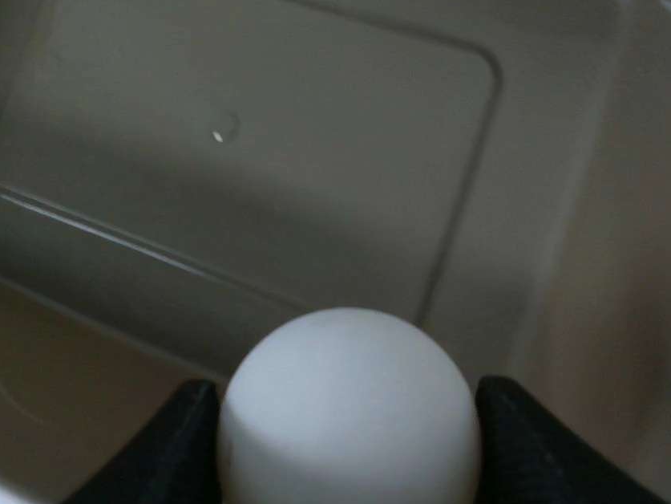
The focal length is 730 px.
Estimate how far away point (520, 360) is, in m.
0.228
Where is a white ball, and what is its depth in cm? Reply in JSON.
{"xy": [347, 434], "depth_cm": 9.4}
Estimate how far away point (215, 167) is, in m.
0.259
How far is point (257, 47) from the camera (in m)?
0.262
